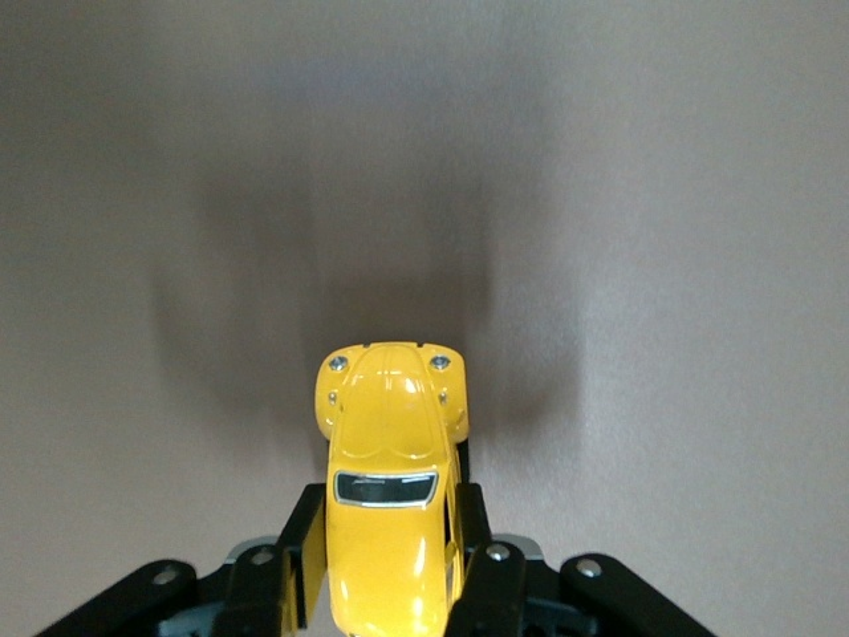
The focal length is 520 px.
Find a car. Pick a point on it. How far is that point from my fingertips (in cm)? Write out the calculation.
Where the fingertips would meet: pixel (393, 507), depth ≈ 16.4 cm
Car: pixel (393, 493), depth ≈ 13.7 cm
Ahead = object depth − fingertip depth = 13.7 − 16.4 = -2.7 cm
Right of the fingertips ≈ 0.2 cm
Down from the fingertips ≈ -1.4 cm
Total distance = √(ahead² + right² + down²) = √((-2.7)² + 0.2² + (-1.4)²) = 3.0 cm
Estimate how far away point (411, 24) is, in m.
0.16
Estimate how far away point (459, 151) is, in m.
0.16
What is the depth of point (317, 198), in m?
0.17
